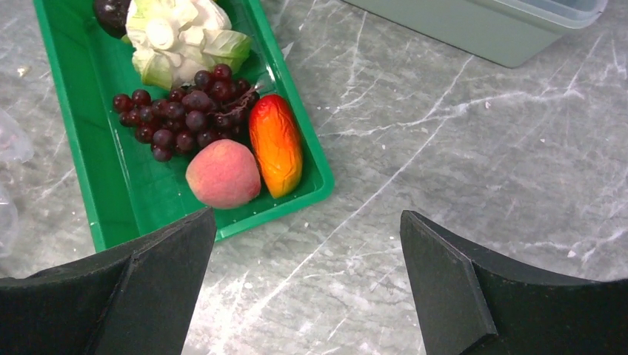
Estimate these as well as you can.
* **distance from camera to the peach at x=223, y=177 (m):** 0.317
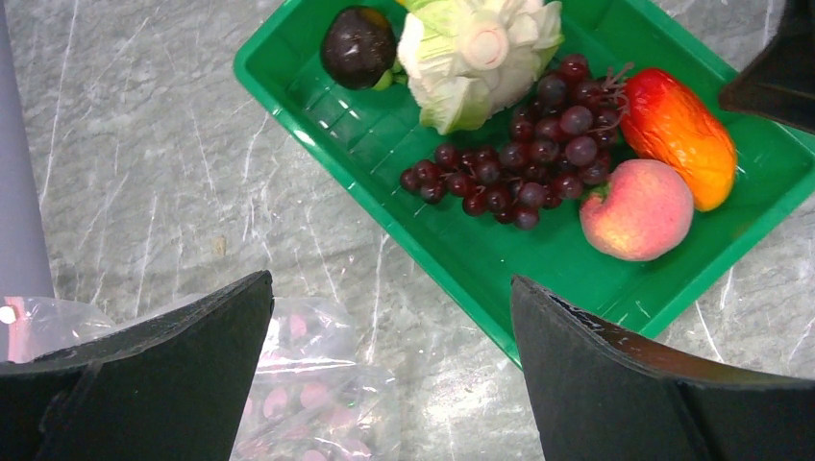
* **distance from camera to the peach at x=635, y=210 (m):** 0.288
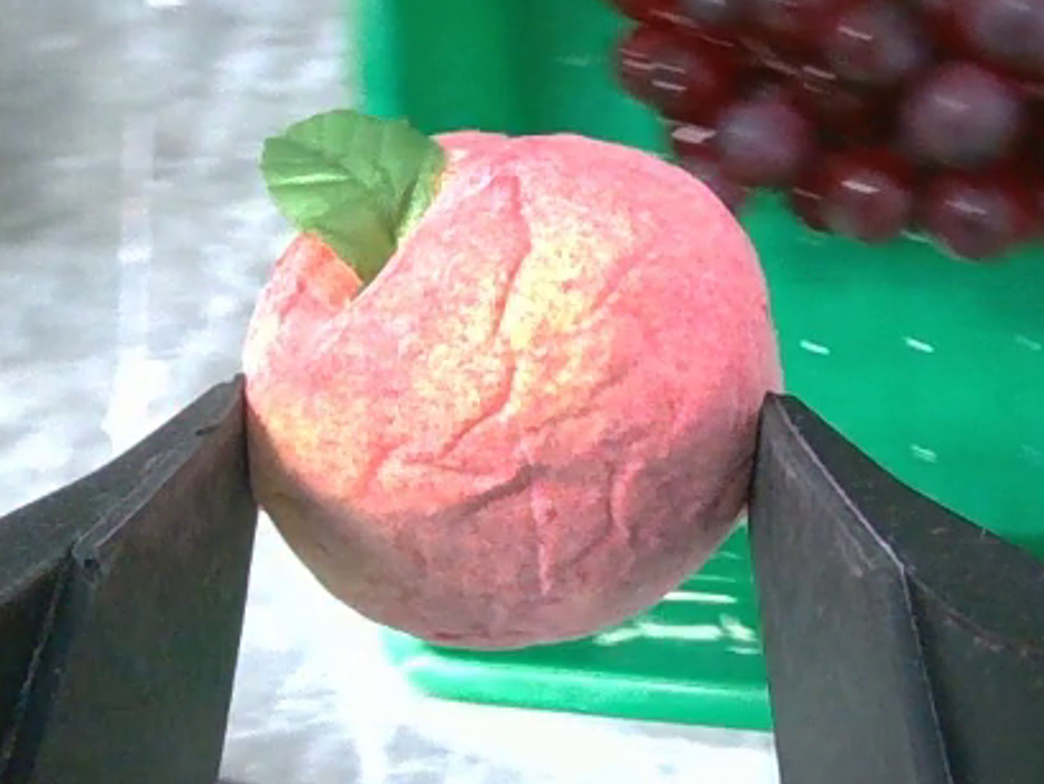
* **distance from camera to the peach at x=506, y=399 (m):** 0.121
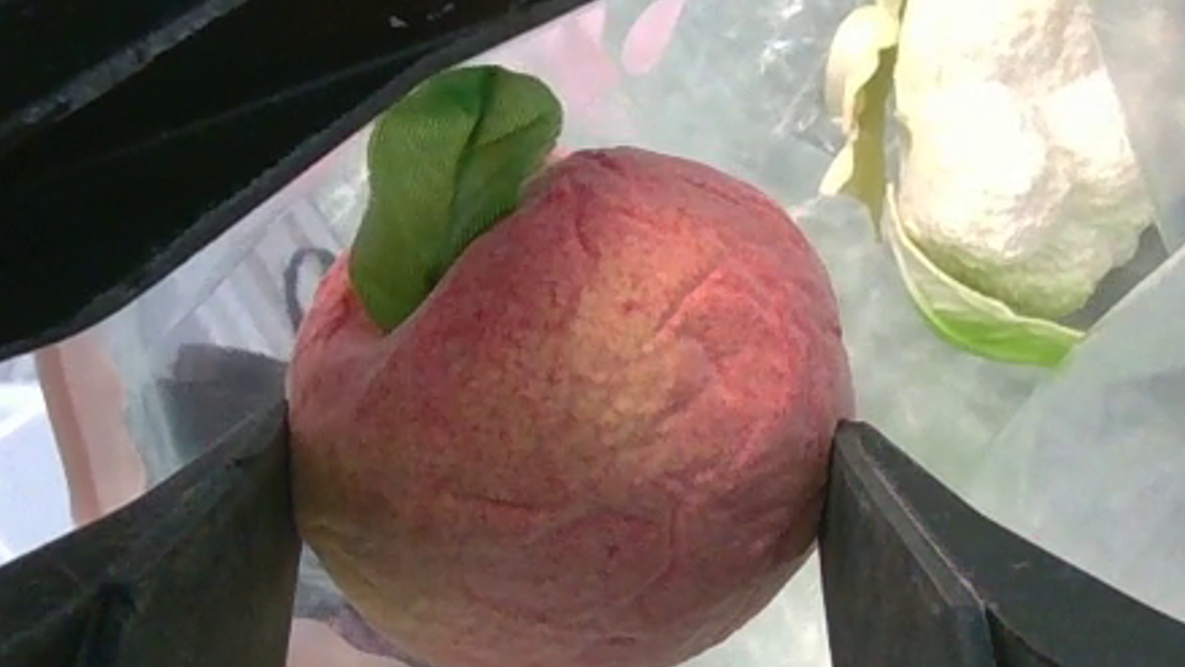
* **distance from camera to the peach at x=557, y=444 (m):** 0.121
